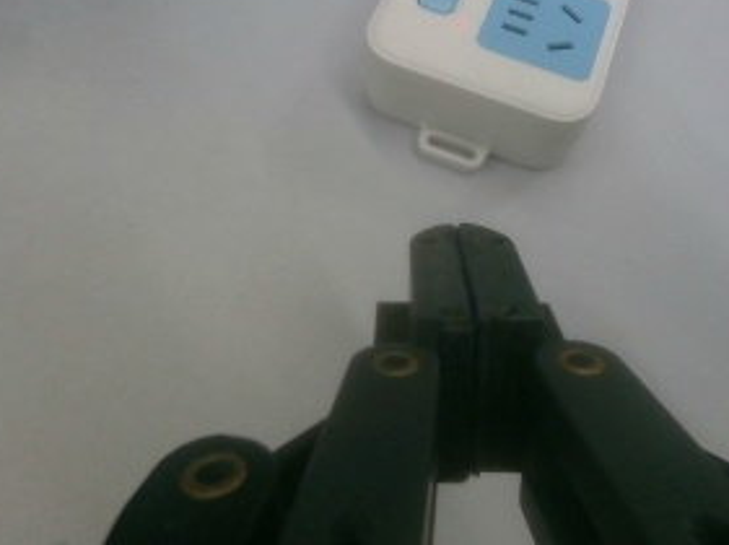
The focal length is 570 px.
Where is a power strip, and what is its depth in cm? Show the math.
Position in the image: (496, 19)
Opposite edges: (369, 46), (613, 46)
Apparent size = 613 - 369 = 244 px
Actual size ≈ 7.2 cm
Depth = focal length * actual size / apparent size = 570 * 7.2 / 244 = 16.8 cm
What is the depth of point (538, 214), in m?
0.178
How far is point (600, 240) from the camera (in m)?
0.176
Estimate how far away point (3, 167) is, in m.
0.171
